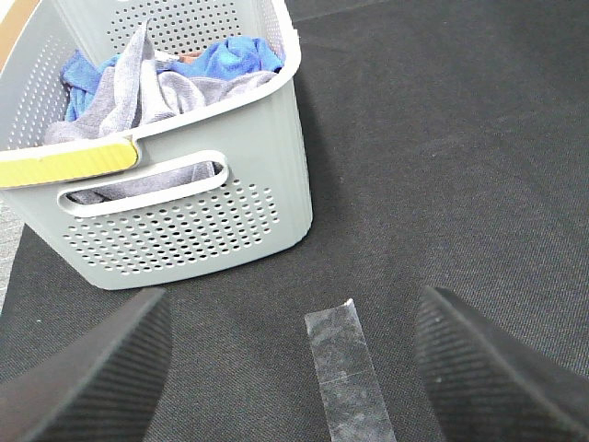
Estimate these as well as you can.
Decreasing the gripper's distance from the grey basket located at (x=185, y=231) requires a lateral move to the left.
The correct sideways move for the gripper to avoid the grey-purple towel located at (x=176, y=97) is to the right.
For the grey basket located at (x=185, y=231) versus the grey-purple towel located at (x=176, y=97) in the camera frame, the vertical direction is down.
